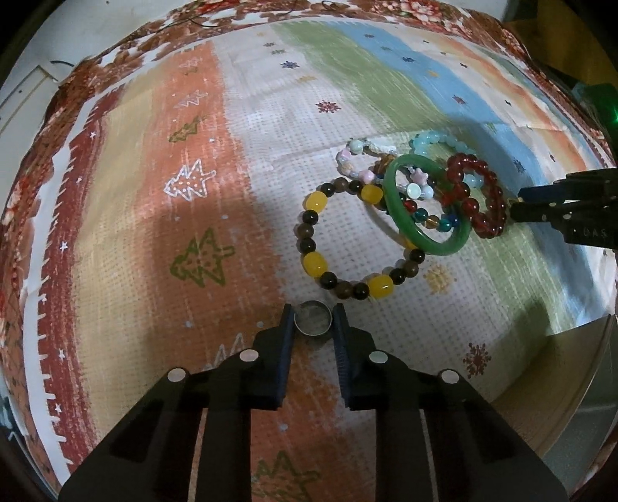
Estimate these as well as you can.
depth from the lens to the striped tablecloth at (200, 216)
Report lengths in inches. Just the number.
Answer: 5.7
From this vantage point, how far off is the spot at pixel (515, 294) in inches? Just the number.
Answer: 5.1
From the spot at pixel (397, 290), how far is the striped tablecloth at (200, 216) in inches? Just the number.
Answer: 5.3
